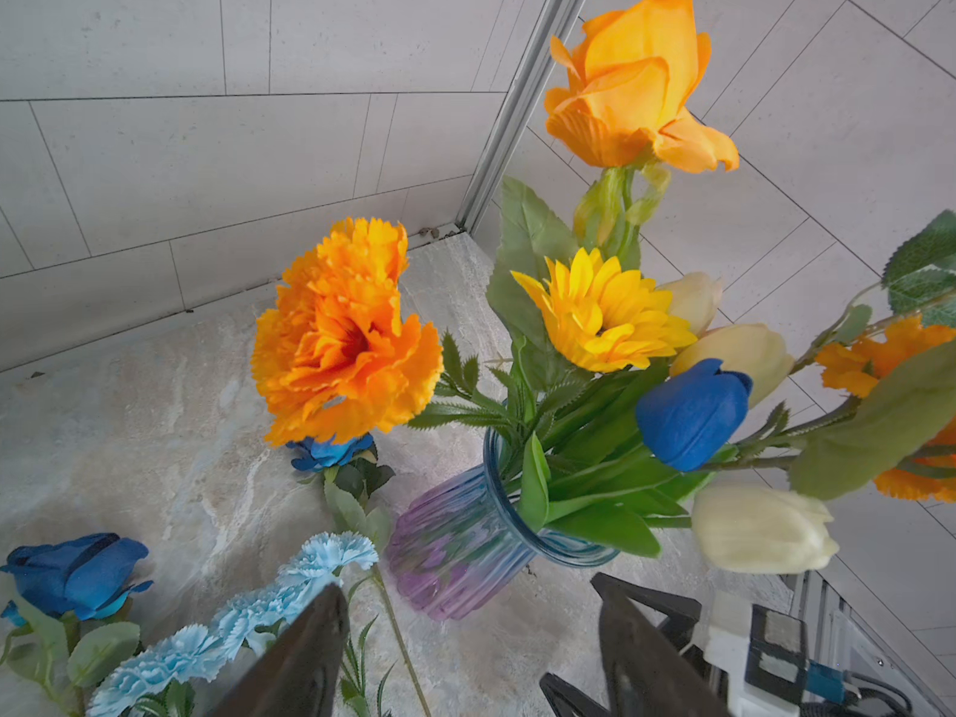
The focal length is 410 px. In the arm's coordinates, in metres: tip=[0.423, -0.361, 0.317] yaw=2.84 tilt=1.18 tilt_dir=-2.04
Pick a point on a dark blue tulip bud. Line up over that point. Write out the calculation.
Dark blue tulip bud: pixel (695, 416)
Spot straight below the gripper: (328, 676)
Offset right in the image ~ 0.089 m
Offset up in the image ~ 0.063 m
Image right, in the arm's axes = (cos(yaw), sin(yaw)) = (cos(2.84), sin(2.84)) = (-0.955, 0.297)
Image up, in the arm's axes = (-sin(yaw), cos(yaw)) = (-0.297, -0.955)
Move = offset right * image right + offset up * image up = 0.089 * (-0.955, 0.297) + 0.063 * (-0.297, -0.955) = (-0.104, -0.034) m
Goal = tip + move = (0.423, -0.361) + (-0.104, -0.034) = (0.319, -0.395) m
Length of the move = sqrt((-0.104)**2 + (-0.034)**2) = 0.109 m
Lined up to begin with (within 0.02 m)? 0.109 >= 0.02, so no
